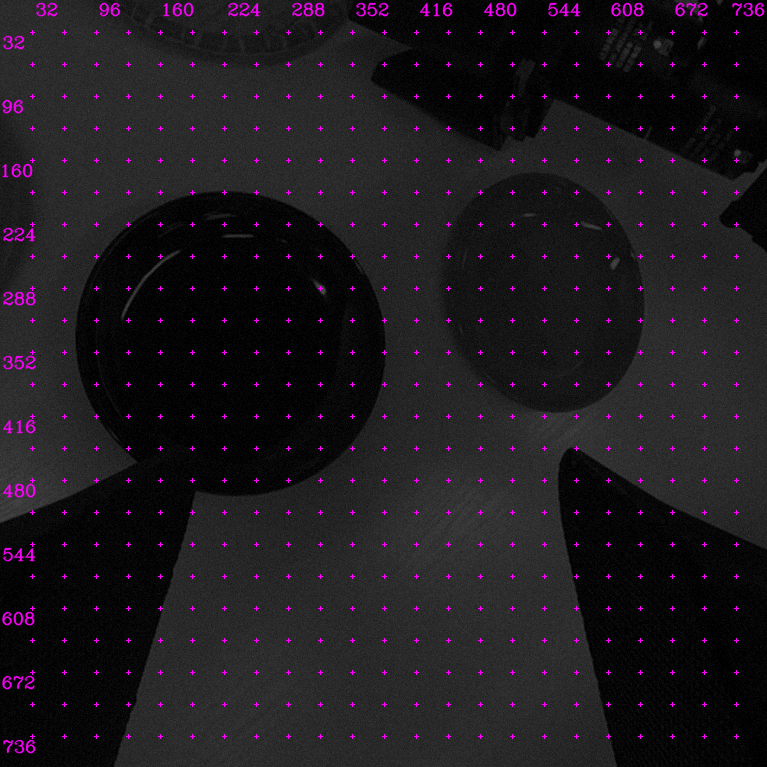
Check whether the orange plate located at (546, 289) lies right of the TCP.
yes
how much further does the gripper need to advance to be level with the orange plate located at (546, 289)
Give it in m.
0.226m
